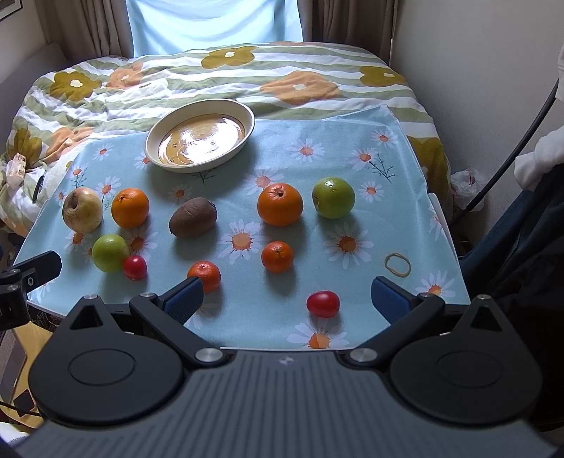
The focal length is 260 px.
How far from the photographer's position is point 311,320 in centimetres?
27.0

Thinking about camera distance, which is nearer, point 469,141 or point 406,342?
point 406,342

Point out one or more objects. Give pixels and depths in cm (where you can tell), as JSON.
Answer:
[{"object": "brown kiwi", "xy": [193, 216], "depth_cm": 31.4}, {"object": "bowl", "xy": [247, 116], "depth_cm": 44.5}, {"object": "pale apple", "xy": [82, 210], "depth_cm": 30.0}, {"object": "rubber band", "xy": [397, 264]}]

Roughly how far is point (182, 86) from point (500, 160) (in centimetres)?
121.5

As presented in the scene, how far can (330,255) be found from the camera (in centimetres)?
31.8

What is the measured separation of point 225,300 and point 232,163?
22.2 cm

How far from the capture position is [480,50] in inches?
22.11

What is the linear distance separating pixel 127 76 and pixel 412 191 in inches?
55.99

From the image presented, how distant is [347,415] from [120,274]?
1.167 feet

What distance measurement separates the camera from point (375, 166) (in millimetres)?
406

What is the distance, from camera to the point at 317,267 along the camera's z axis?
1.014 ft

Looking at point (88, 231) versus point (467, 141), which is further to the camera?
point (467, 141)

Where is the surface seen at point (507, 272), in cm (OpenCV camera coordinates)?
(35.6, 9.0, 30.1)

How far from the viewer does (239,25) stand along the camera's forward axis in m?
1.308

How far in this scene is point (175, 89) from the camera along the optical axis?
0.942 m

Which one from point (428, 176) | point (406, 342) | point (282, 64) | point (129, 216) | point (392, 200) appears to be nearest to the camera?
point (406, 342)

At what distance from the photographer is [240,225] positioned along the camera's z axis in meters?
0.346

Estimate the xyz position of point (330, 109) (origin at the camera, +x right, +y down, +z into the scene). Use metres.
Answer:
(0.148, -0.348, 0.801)
